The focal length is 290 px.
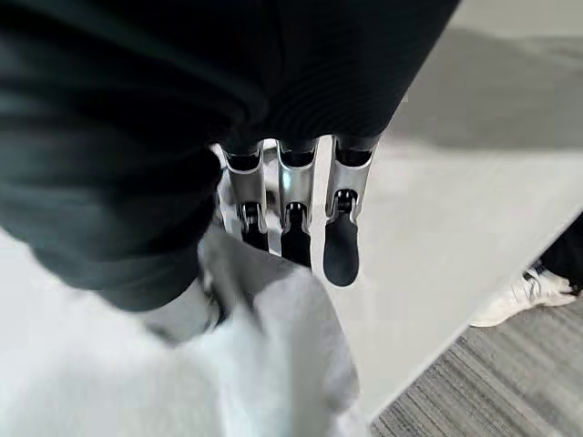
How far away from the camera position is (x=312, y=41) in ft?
0.188

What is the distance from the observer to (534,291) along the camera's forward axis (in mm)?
649

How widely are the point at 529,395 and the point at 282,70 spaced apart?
2.609ft

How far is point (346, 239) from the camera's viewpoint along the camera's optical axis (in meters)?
0.141

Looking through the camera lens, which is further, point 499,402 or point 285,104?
point 499,402

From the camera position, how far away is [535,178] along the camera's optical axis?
0.283m

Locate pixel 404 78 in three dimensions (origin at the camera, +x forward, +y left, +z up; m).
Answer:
(0.075, -0.033, 0.040)

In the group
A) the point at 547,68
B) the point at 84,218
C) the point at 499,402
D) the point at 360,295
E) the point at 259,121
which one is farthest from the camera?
the point at 499,402

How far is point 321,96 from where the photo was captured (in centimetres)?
7.4

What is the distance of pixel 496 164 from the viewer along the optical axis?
284 millimetres

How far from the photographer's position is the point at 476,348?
0.611 metres

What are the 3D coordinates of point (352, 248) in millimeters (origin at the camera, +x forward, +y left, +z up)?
(146, -38, -8)

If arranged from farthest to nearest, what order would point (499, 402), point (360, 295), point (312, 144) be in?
point (499, 402), point (360, 295), point (312, 144)

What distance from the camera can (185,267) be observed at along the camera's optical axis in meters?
0.080

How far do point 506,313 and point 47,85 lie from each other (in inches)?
32.61

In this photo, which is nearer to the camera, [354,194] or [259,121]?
[259,121]

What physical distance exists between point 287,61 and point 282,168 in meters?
0.075

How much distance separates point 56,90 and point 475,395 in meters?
0.766

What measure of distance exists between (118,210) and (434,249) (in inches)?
10.72

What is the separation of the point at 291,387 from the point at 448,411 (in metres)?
0.604

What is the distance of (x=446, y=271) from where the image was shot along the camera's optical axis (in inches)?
10.33

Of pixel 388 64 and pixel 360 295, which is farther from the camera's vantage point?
pixel 360 295

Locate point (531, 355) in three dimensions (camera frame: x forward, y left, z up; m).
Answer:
(0.596, -0.529, -0.257)
